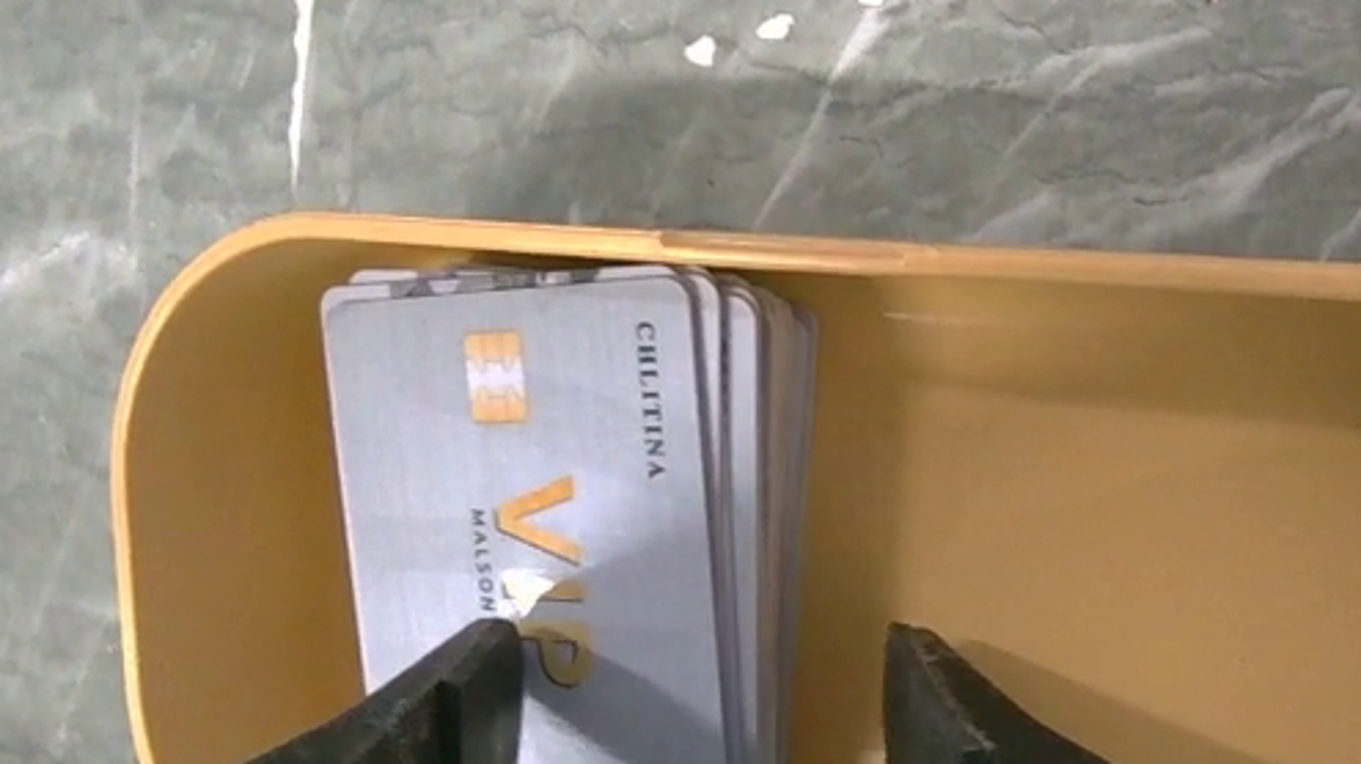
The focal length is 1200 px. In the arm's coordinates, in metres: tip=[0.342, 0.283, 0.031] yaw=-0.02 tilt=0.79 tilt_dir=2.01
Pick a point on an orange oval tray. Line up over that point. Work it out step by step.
Orange oval tray: pixel (1323, 482)
Where the gripper would land: (704, 652)
Error right in the picture ≈ 0.069 m
Error up in the picture ≈ 0.022 m
Picture right, in the arm's axes = (cos(yaw), sin(yaw)) = (cos(-0.02), sin(-0.02)) = (1.000, -0.020)
Picture up, in the arm's axes = (-sin(yaw), cos(yaw)) = (0.020, 1.000)
Move = error right × picture right + error up × picture up = 0.069 × (1.000, -0.020) + 0.022 × (0.020, 1.000) = (0.069, 0.021) m
New position = tip + move = (0.342, 0.283) + (0.069, 0.021) = (0.411, 0.304) m
Distance to move = √(0.069² + 0.021²) = 0.072 m
Lined up to begin with (within 0.02 m)? 0.072 ≥ 0.02, so no
